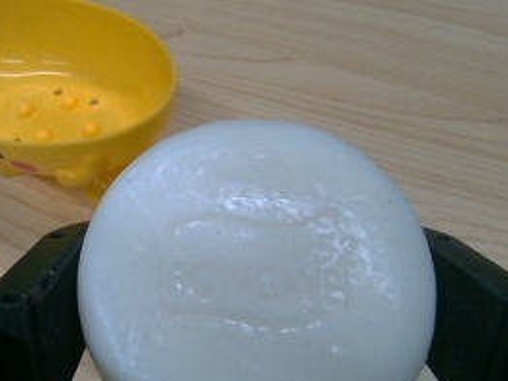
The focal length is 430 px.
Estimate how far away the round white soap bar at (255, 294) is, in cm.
7.4
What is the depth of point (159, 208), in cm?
7.4
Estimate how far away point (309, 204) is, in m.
0.073
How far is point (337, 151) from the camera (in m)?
0.078
